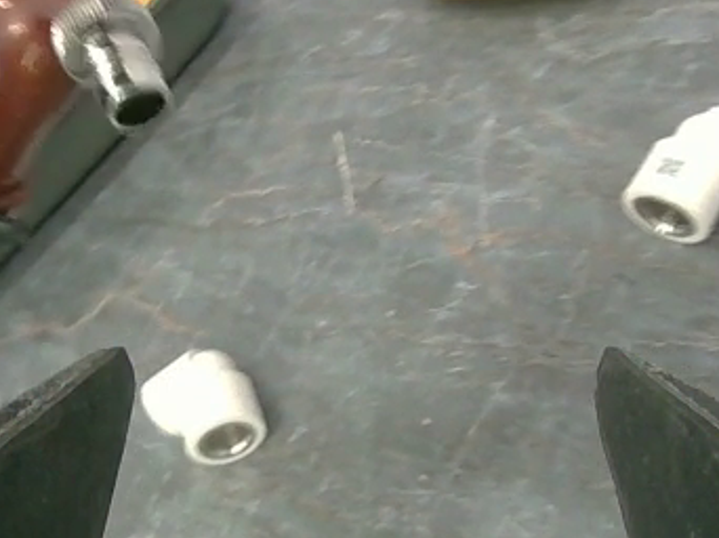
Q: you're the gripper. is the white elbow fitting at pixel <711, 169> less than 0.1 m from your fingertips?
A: nope
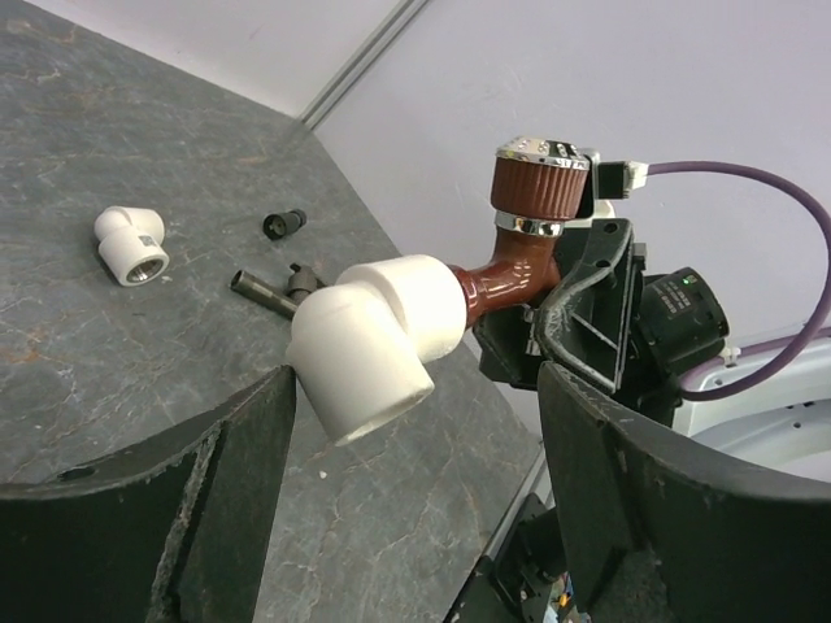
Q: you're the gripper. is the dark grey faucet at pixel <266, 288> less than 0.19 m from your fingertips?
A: nope
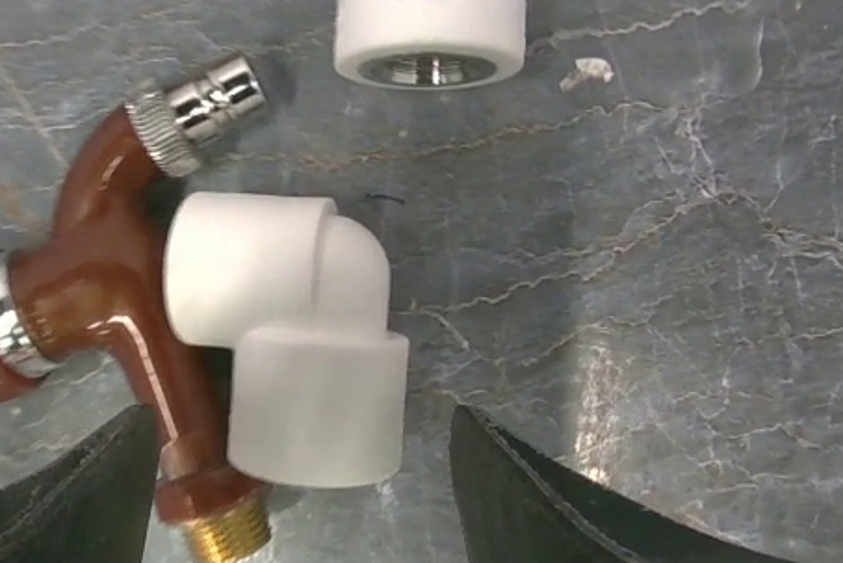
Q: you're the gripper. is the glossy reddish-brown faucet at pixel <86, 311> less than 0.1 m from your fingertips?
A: yep
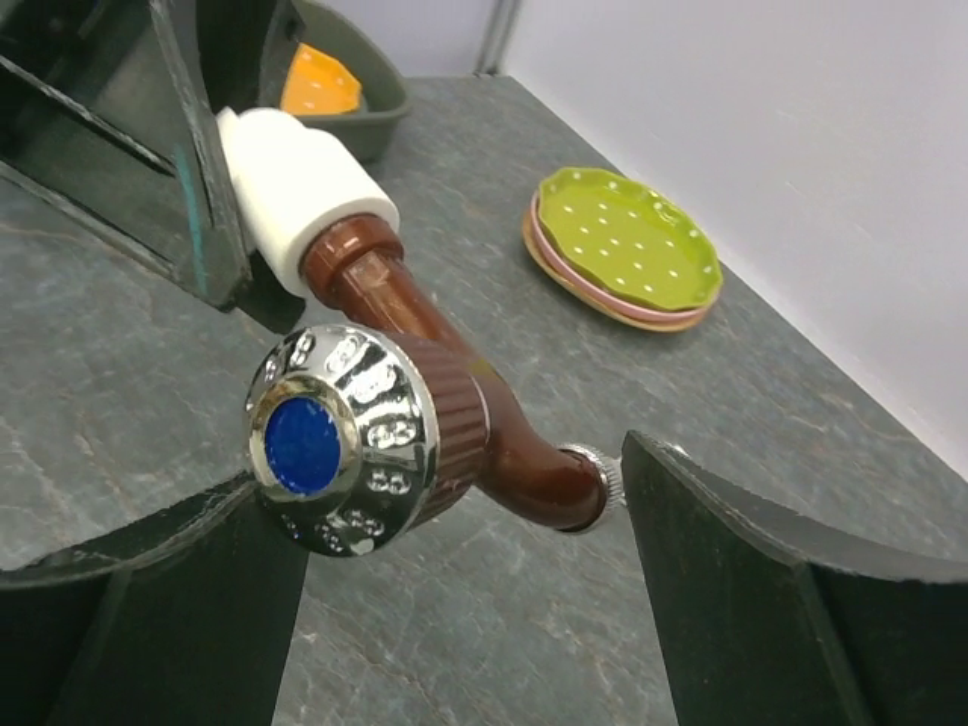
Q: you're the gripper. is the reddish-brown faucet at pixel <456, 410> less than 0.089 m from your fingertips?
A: yep
